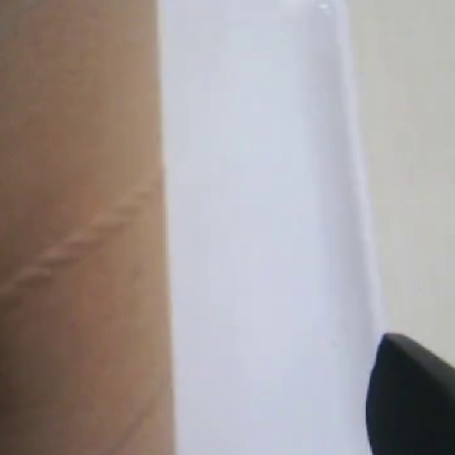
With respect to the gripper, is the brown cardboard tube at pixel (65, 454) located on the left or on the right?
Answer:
Left
